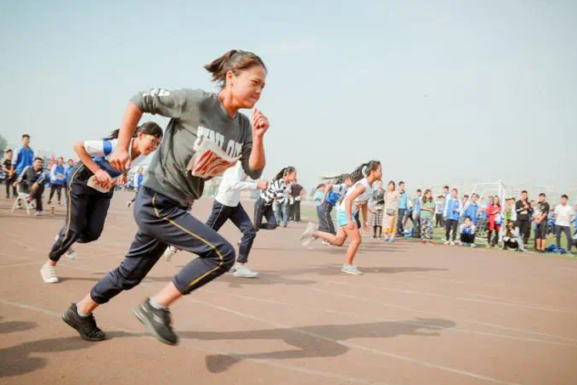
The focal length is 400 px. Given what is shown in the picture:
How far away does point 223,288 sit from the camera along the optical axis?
517 centimetres

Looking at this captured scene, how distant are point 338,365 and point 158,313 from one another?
4.34ft

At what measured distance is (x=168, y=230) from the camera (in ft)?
8.95

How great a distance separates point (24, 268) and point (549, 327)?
6481mm

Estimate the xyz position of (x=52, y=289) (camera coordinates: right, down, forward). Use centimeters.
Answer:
(-261, 107, 443)

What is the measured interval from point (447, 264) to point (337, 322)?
623cm

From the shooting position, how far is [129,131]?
8.92 feet

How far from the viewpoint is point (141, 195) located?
111 inches

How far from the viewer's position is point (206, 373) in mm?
2605

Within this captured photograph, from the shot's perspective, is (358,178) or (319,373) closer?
(319,373)

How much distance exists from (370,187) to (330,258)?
2244 mm

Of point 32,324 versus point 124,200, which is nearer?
point 32,324

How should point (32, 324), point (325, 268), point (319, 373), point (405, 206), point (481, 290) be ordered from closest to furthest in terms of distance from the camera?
point (319, 373), point (32, 324), point (481, 290), point (325, 268), point (405, 206)

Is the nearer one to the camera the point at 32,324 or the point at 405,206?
the point at 32,324

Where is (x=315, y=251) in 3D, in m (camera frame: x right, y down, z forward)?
(0.70, 1.52, 10.18)

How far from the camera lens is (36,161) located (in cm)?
1277

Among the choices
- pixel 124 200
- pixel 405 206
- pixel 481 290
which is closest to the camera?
pixel 481 290

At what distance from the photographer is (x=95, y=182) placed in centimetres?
345

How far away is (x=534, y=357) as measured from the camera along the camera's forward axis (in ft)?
11.0

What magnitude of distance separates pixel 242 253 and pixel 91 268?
2188mm

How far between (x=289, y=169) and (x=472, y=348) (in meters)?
5.74

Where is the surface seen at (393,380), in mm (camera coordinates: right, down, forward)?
(718, 1279, 2713)

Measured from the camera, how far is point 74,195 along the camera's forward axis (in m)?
4.73
